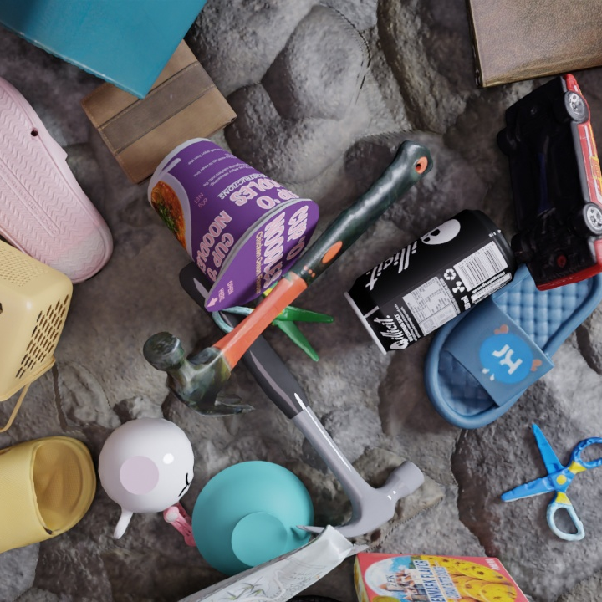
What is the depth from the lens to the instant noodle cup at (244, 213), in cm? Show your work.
Opposite edges: (150, 180), (293, 264)
True span across the line of sight ≈ 15.1 cm
Span in the image = sqrt((293 - 150)^2 + (264 - 180)^2) = 166 px
Focal length ≈ 770 px
Depth = focal length * true span / span in the image = 770 * 15.1 / 166 = 70.0 cm
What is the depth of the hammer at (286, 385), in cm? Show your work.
Opposite edges: (178, 274), (417, 490)
True span across the line of sight ≈ 30.9 cm
Span in the image = sqrt((417 - 178)^2 + (490 - 274)^2) = 322 px
Depth = focal length * true span / span in the image = 770 * 30.9 / 322 = 73.9 cm
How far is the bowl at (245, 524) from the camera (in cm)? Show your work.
Opposite edges: (192, 518), (313, 518)
True span across the line of sight ≈ 11.7 cm
Span in the image = 313 - 192 = 121 px
Depth = focal length * true span / span in the image = 770 * 11.7 / 121 = 74.5 cm
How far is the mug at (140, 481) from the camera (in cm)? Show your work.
Opposite edges: (121, 424), (121, 536)
True span across the line of sight ≈ 10.7 cm
Span in the image = 536 - 424 = 112 px
Depth = focal length * true span / span in the image = 770 * 10.7 / 112 = 73.6 cm
